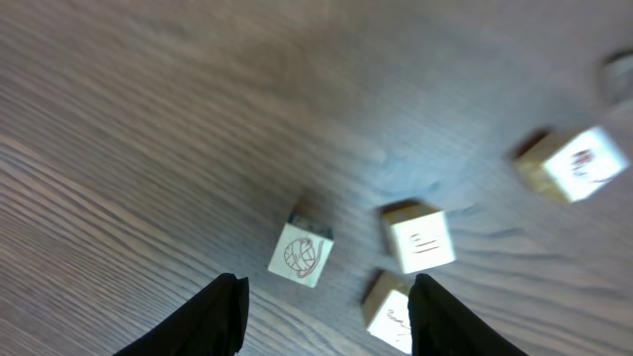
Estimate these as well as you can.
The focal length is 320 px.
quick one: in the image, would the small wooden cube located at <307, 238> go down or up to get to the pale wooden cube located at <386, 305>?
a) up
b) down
b
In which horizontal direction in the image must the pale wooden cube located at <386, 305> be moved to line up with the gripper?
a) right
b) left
b
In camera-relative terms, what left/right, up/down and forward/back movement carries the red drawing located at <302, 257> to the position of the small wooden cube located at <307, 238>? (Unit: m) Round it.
0.00 m to the right, then 0.01 m up, then 0.00 m back.
